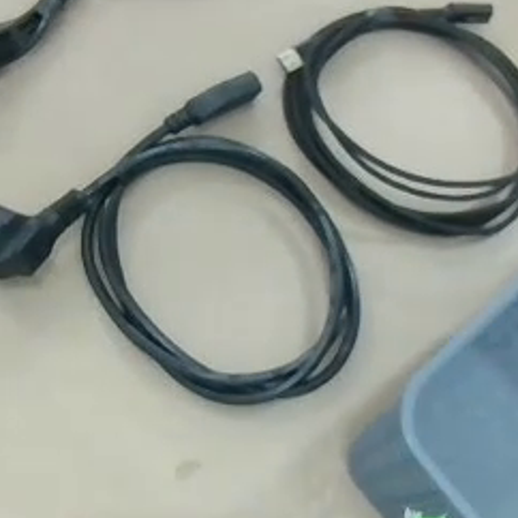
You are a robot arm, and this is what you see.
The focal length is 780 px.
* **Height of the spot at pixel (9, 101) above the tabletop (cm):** 0
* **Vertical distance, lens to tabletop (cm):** 40
